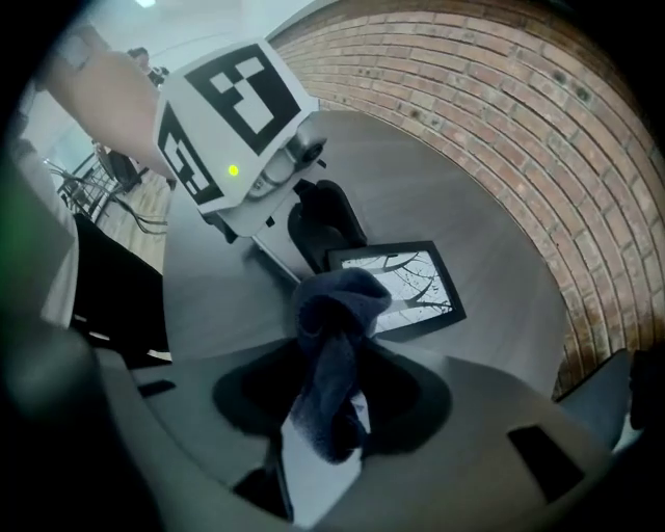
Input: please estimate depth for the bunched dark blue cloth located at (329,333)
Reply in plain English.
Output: The bunched dark blue cloth located at (329,333) is at a depth of 0.094 metres.
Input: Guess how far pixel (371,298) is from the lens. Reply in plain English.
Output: Pixel (371,298) appears at a camera distance of 0.095 metres.
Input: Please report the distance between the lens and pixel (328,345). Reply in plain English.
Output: The range from the camera to pixel (328,345) is 0.087 metres.
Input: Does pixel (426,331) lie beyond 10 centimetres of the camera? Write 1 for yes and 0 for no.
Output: 1
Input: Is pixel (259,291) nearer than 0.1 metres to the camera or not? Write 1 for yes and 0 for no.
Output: 0
